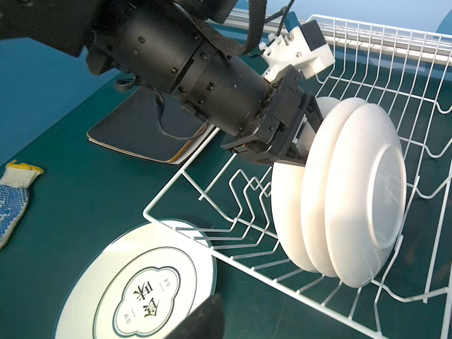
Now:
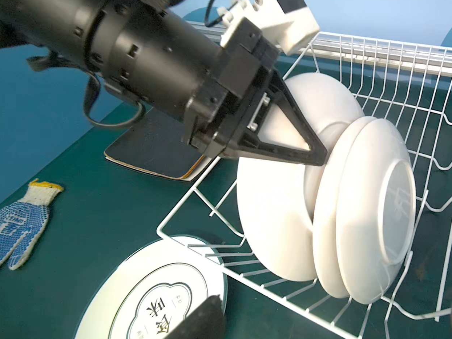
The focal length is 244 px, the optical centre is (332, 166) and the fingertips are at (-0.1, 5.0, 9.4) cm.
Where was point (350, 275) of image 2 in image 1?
[341, 257]
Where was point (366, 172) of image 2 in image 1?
[356, 158]
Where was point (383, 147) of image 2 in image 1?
[373, 132]
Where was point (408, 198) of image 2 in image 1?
[398, 184]
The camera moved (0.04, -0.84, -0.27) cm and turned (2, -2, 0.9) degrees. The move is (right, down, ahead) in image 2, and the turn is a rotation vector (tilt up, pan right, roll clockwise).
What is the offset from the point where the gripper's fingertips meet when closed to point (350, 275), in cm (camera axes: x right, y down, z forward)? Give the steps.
Same point in image 1: (341, 257)
Lens distortion: small
Corrected for the turn = (341, 257) rotated by (-2, 2, -0.9) degrees = (351, 267)
Disparity in y = 267 - 275 = -8 px, too small to triangulate
Estimated depth ≈ 22.9 cm
Right of the camera ≈ 1.7 cm
Down from the camera ≈ 9.7 cm
From the fingertips = (right, down, depth) - fingertips = (1.7, 9.7, 22.9) - (-0.1, 5.0, 9.4) = (1.8, 4.7, 13.5) cm
Between the fingers? no
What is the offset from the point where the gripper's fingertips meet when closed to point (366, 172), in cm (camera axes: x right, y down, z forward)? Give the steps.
Same point in image 1: (356, 158)
Lens distortion: small, but non-square pixels can throw off triangulation
Estimated depth ≈ 23.3 cm
Right of the camera = (x - centre x) · depth / focal length = (366 - 332) · 23.3 / 244 = 3.2 cm
Down from the camera = (y - centre y) · depth / focal length = (172 - 166) · 23.3 / 244 = 0.6 cm
From the fingertips = (right, down, depth) - fingertips = (3.2, 0.6, 23.3) - (-0.1, 5.0, 9.4) = (3.3, -4.4, 13.9) cm
Between the fingers? no
